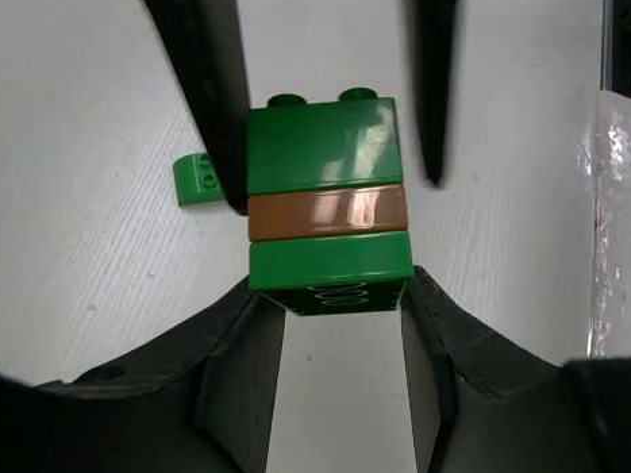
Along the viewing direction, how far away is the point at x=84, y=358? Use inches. Approximately 13.9 inches.
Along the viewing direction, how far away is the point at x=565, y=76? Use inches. Approximately 19.6 inches.
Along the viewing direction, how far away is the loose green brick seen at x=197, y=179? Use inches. Approximately 15.1 inches.
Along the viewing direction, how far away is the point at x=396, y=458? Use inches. Approximately 14.1 inches.
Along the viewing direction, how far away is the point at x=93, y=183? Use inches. Approximately 15.4 inches.
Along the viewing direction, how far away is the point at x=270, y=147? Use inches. Approximately 4.4 inches.
